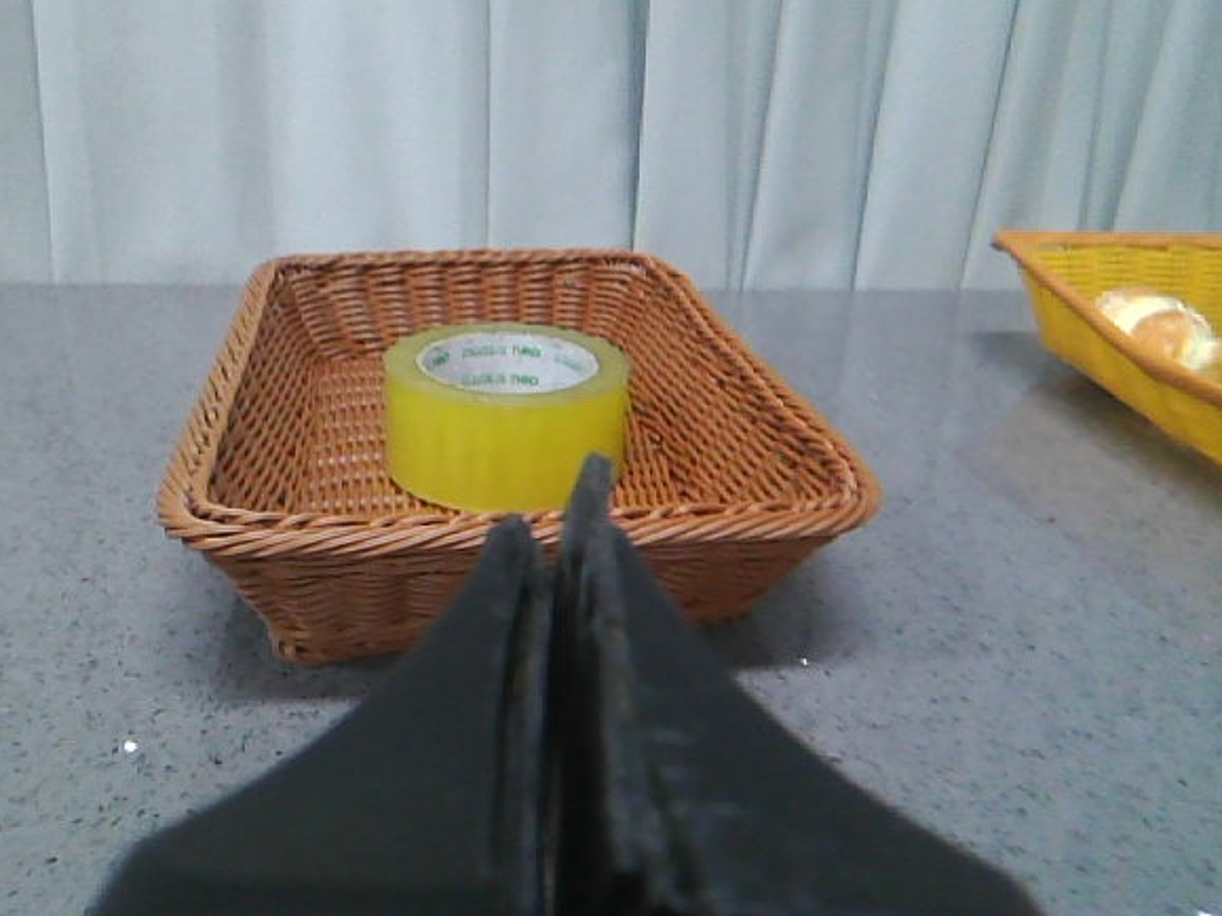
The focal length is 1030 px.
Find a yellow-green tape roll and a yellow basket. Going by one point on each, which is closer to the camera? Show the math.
Yellow-green tape roll: pixel (497, 404), depth ≈ 41.7 cm
Yellow basket: pixel (1187, 393), depth ≈ 51.3 cm
Compare the depths: 41.7 < 51.3
Closer to the camera: yellow-green tape roll
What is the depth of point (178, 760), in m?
0.313
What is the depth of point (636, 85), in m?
0.777
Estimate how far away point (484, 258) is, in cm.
62.5
